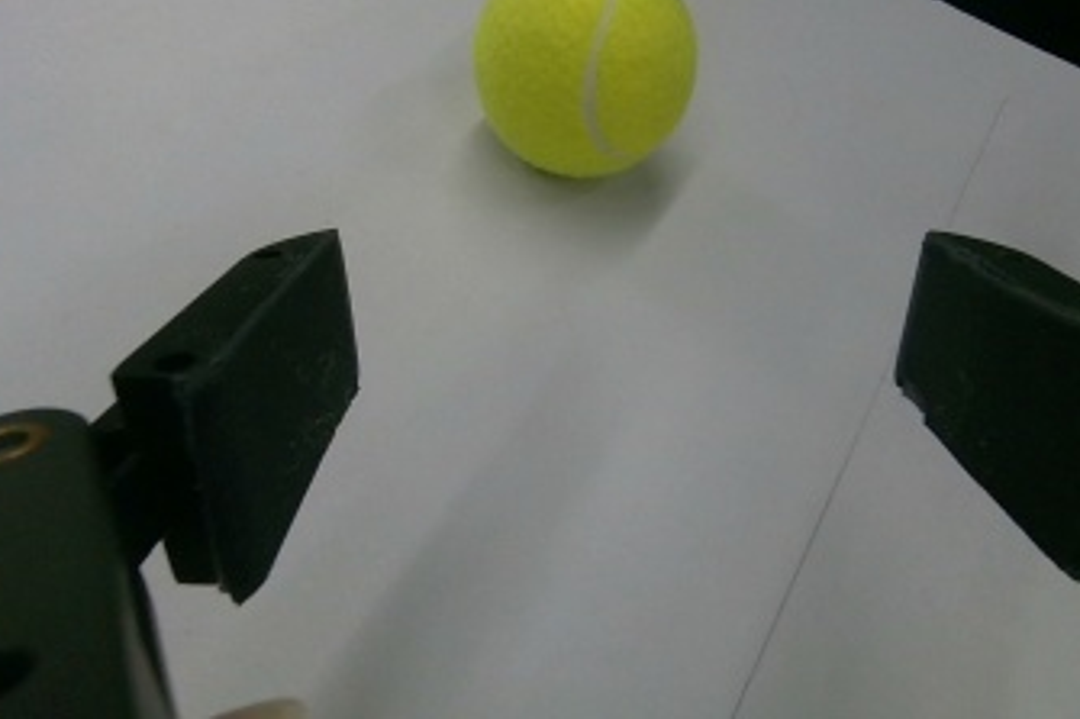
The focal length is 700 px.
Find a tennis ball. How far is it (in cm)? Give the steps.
Pixel: (585, 40)
Opposite edges: (475, 61), (694, 61)
Size in pixels = 694 − 475 = 219 px
True size ≈ 6.2 cm
Distance = focal length × true size ÷ size in pixels = 700 × 6.2 ÷ 219 = 19.8 cm
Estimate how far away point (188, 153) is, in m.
0.20
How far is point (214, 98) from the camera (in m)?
0.22
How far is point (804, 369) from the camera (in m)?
0.20
